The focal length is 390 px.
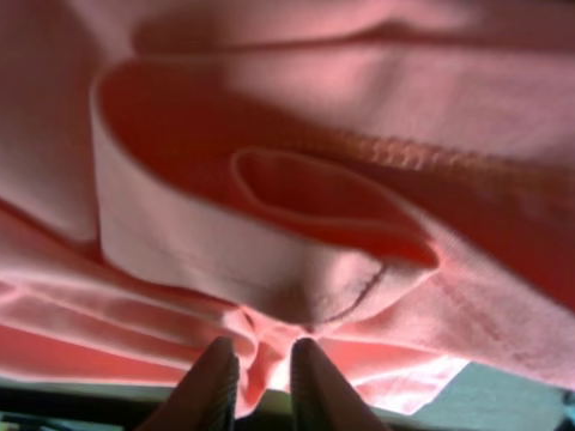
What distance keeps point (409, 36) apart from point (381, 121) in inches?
0.54

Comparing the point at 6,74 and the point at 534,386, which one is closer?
the point at 6,74

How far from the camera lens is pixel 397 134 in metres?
0.067

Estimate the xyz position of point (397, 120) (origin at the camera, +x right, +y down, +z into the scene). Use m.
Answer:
(0.018, -0.016, 0.065)

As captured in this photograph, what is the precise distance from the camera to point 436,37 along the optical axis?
56mm

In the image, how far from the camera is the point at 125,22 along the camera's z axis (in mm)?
58

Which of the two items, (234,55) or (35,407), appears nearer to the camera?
(234,55)

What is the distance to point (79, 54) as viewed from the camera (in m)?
0.062

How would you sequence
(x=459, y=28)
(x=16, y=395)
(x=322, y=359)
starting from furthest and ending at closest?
1. (x=16, y=395)
2. (x=322, y=359)
3. (x=459, y=28)

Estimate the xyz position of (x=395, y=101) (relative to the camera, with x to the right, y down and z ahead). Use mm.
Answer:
(17, -18, 63)

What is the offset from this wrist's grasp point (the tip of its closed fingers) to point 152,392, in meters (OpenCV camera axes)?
(-0.096, 0.100, 0.194)

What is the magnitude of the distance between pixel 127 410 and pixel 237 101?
1.154ft

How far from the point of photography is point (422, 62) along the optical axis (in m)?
0.058

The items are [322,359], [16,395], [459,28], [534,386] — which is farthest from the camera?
[16,395]

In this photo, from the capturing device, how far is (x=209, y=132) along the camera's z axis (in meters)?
0.070

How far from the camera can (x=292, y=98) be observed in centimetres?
6.4

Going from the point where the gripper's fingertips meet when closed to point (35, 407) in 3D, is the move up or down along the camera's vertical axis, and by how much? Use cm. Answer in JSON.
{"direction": "down", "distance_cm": 13.8}

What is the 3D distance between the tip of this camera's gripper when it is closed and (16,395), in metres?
0.351

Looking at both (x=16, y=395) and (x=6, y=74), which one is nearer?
(x=6, y=74)

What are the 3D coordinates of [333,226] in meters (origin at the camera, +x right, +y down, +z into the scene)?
(0.008, 0.002, 0.069)

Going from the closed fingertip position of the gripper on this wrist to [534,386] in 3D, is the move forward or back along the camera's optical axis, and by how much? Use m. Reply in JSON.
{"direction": "forward", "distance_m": 0.092}

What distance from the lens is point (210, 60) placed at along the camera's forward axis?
6.1 centimetres

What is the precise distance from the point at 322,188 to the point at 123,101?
38 mm

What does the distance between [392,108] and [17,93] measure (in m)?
0.067

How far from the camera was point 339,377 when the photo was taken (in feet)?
0.235
